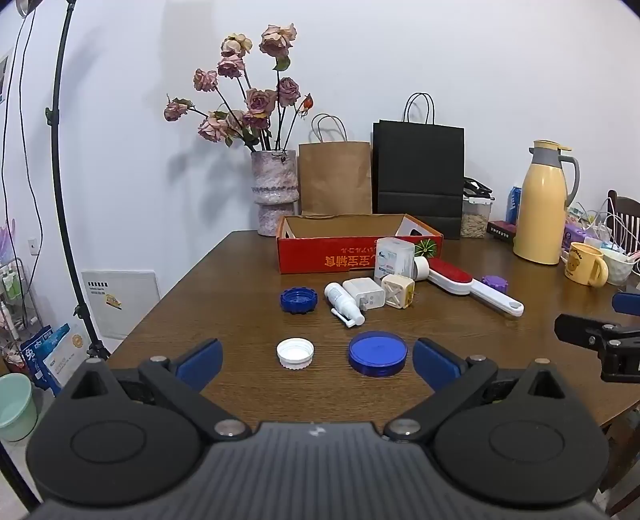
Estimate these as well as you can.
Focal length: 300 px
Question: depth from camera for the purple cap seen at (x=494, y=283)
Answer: 18.6 in

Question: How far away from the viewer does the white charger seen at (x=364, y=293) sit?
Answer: 16.8 in

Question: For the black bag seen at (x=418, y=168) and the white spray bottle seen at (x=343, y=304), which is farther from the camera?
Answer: the black bag

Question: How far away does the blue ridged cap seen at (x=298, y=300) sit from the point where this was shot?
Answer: 17.1 in

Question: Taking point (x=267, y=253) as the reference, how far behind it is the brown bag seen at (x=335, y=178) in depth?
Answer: 5.0 in

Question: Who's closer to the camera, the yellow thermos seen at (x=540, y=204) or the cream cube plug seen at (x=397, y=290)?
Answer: the cream cube plug

